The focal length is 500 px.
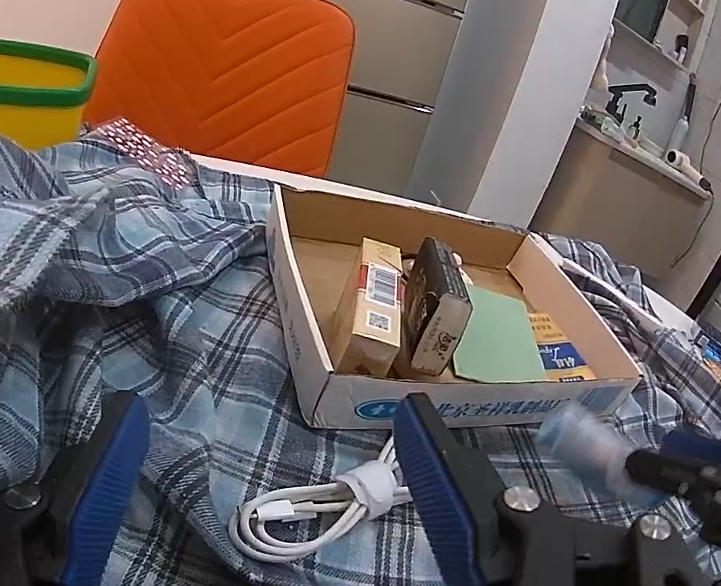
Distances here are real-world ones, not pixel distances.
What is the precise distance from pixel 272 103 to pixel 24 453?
1.811 ft

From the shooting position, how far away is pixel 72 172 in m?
0.29

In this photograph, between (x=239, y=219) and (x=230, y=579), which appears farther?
(x=239, y=219)

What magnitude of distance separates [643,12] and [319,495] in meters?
2.07

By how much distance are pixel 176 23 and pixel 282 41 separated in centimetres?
14.9

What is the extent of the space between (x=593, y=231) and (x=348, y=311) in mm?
1521

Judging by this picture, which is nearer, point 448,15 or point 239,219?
point 239,219

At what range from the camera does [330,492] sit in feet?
0.63

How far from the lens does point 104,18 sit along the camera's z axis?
1.19 meters

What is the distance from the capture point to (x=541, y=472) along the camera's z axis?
0.26 m

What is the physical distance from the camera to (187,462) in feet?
0.54

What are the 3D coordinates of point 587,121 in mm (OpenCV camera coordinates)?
(720, -504, 1343)

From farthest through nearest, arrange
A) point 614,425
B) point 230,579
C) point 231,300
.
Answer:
point 614,425, point 231,300, point 230,579

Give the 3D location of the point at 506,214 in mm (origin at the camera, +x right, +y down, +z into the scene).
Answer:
(443, -228, 1422)

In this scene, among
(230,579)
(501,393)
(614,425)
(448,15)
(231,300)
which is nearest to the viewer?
(230,579)

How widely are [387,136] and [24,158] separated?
1003mm

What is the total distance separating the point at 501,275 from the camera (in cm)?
43.6

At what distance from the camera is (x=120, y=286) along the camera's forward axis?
0.20 m

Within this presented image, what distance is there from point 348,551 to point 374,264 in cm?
14.3

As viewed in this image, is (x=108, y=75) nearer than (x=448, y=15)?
Yes

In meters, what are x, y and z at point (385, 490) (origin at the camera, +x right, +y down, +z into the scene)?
(0.013, 0.081, 0.194)

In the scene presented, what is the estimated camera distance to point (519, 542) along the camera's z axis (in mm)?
71

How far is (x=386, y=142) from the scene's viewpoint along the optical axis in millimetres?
1128
